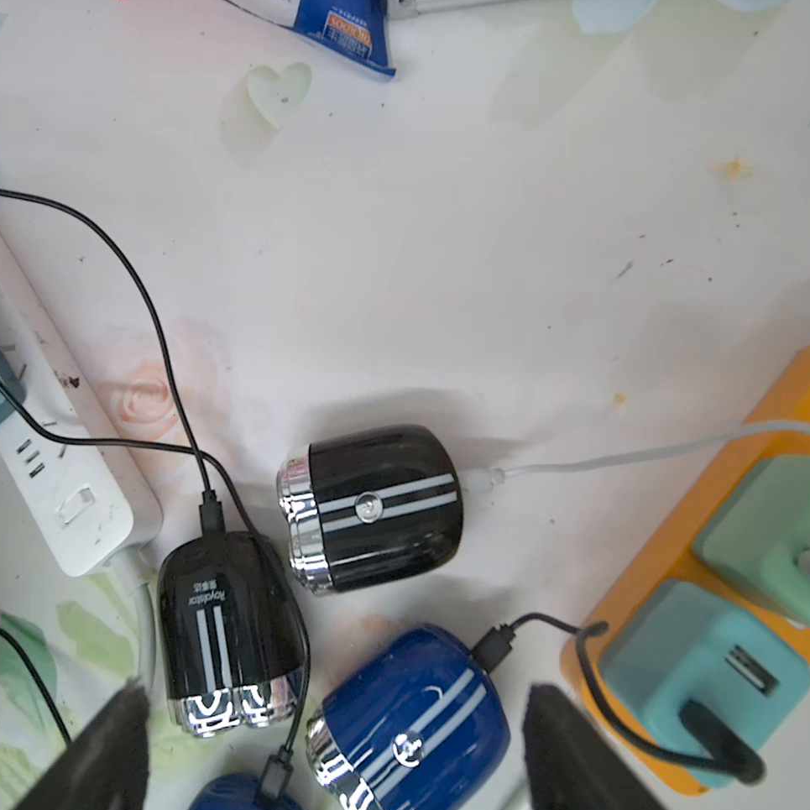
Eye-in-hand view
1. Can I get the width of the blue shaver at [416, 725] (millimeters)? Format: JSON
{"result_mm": 68}
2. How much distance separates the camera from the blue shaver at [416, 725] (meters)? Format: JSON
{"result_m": 0.201}
